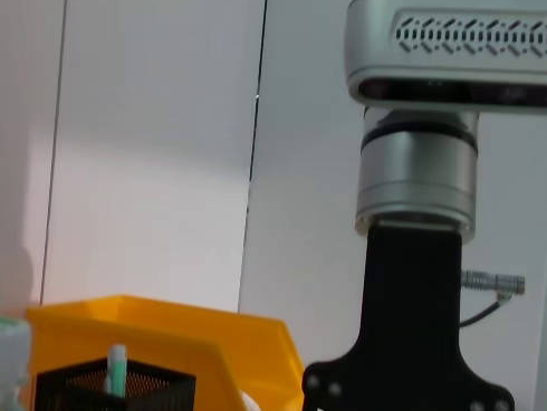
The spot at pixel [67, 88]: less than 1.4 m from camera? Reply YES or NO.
YES
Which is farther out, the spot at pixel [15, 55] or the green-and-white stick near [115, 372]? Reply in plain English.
The spot at pixel [15, 55].
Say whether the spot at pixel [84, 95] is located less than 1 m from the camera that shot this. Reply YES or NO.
YES
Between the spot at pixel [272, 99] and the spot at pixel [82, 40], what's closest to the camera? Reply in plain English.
The spot at pixel [82, 40], by the look of it.
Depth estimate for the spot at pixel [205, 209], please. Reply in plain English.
Roughly 0.902 m.
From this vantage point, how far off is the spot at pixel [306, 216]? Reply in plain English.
Roughly 0.980 m from the viewpoint.
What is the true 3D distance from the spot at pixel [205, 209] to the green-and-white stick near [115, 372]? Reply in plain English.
It's about 0.460 m.
